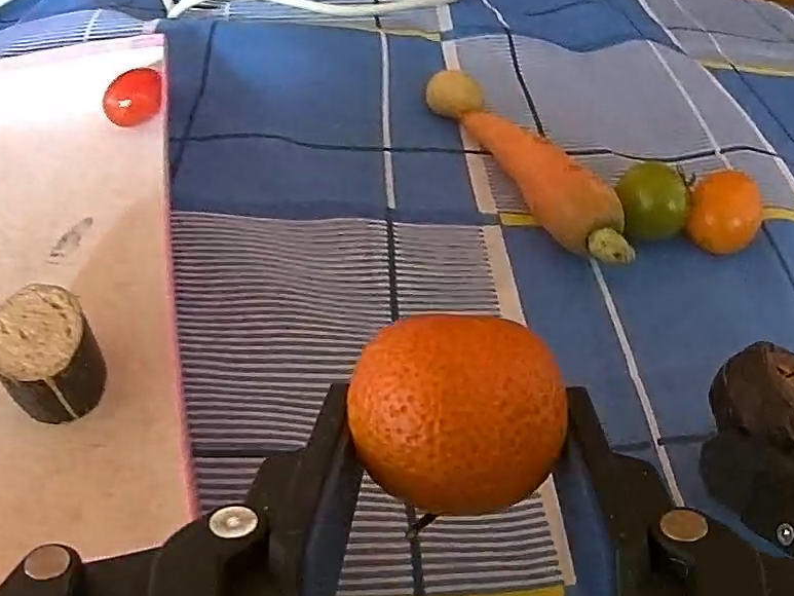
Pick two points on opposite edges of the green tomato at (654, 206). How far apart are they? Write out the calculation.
True size ≈ 3.2 cm
Edges: (645, 163), (662, 239)
Size in pixels = √((662 − 645)² + (239 − 163)²) = 78 px
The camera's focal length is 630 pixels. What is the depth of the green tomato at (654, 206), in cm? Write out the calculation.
Depth = focal length × true size / size in pixels = 630 × 3.2 / 78 = 25.8 cm
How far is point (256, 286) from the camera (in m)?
0.211
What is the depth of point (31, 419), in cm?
15.6
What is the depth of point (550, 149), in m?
0.260
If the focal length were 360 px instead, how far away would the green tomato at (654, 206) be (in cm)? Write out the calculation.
Depth = focal length × true size / size in pixels = 360 × 3.2 / 78 = 14.8 cm
